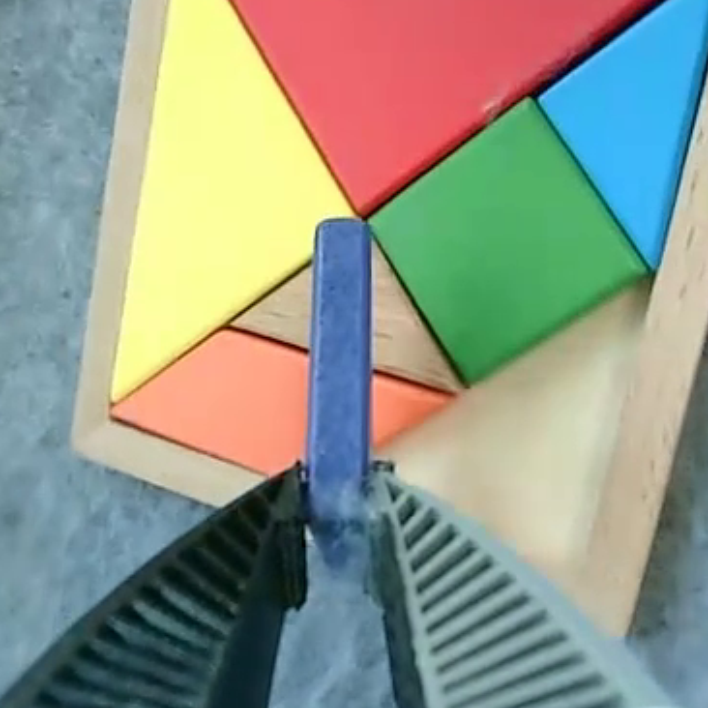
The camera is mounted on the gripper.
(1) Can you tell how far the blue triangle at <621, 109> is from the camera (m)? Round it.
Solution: Estimated at 0.14 metres.
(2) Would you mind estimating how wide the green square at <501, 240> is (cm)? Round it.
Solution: I'd say 4 centimetres.
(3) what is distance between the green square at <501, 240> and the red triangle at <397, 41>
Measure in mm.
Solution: About 40 millimetres, straight-line.
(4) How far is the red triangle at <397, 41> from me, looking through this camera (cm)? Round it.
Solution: I'd say 15 centimetres.
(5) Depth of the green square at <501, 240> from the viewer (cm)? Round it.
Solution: Estimated at 15 centimetres.
